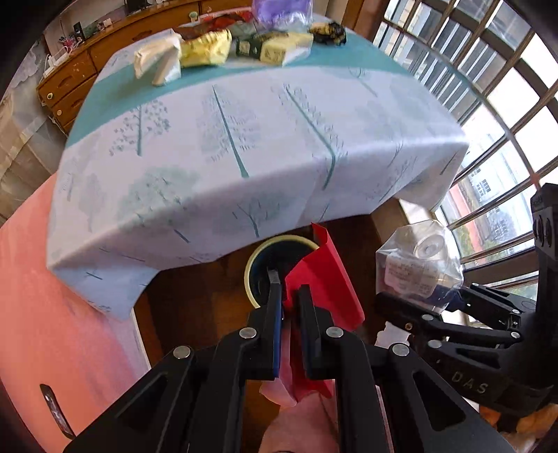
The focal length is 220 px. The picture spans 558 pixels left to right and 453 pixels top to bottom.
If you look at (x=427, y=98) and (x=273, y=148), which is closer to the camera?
(x=273, y=148)

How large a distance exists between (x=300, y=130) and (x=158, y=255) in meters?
0.213

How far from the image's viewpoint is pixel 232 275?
0.857 m

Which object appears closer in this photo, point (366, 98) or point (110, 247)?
point (110, 247)

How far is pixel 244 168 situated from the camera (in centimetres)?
17.8

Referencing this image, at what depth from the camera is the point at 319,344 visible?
0.068 meters

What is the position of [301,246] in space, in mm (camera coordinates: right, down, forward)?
(41, 25, 676)

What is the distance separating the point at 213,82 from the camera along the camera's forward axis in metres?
0.220

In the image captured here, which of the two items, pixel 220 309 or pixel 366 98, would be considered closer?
pixel 366 98

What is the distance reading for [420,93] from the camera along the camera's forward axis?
0.278 metres

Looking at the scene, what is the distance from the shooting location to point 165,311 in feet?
2.506

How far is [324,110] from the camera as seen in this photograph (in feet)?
0.704

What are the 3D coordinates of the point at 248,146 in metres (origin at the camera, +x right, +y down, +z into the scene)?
(-0.038, -0.087, 0.186)

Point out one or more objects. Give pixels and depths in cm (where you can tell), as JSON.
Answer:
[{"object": "pink bed", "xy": [52, 296]}, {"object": "round bin", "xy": [249, 279]}, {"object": "table", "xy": [244, 139], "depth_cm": 18.8}, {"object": "wooden dresser", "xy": [70, 80]}, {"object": "folded red card", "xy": [324, 279], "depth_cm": 13.0}, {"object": "barred bay window", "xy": [488, 122]}]

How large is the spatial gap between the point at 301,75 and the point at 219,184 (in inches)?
8.33

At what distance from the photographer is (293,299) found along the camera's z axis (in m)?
0.111

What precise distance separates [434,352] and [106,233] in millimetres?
268

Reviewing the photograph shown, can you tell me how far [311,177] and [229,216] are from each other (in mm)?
89
